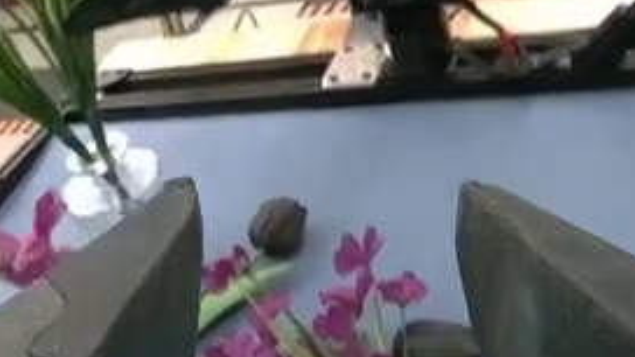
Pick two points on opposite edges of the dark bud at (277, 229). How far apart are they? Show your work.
Real size: about 4.0 cm
Edges: (269, 254), (288, 199)
Size in the image = sqrt((288 - 269)^2 + (254 - 199)^2) = 58 px
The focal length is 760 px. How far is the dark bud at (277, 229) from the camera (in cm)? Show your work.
Distance from the camera = focal length * real size / size in the image = 760 * 4.0 / 58 = 52.4 cm
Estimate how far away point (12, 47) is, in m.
0.484
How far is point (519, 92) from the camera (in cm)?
60.6
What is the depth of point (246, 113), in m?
0.699
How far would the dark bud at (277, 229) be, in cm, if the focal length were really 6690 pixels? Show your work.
Distance from the camera = focal length * real size / size in the image = 6690 * 4.0 / 58 = 461.4 cm
